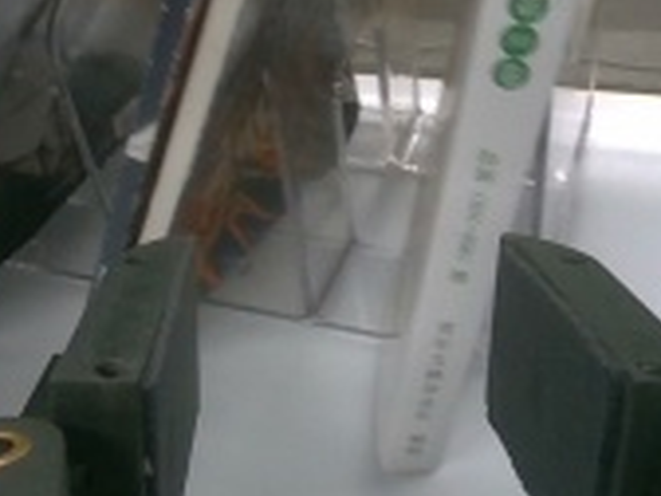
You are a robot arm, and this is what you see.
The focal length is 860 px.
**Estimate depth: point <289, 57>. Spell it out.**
thirty-one centimetres

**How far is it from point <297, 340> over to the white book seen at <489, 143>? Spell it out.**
sixteen centimetres

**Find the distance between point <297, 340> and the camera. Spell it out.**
thirty-two centimetres

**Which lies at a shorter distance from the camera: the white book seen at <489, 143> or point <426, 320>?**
the white book seen at <489, 143>

